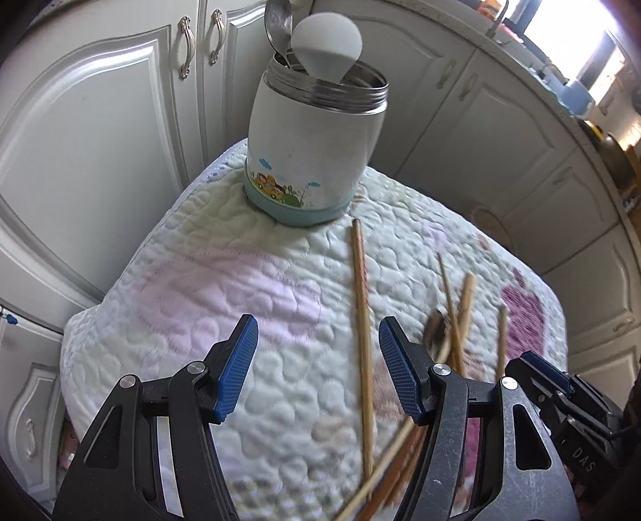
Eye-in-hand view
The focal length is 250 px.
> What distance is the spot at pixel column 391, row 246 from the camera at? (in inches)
About 8.8 in
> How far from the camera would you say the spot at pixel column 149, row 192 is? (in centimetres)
About 33.9 cm
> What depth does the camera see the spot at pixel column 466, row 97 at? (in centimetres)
About 49.5 cm
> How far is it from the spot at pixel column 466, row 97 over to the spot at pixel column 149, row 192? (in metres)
About 0.812 m
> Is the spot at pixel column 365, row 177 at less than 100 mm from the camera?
No
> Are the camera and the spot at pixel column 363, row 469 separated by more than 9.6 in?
No
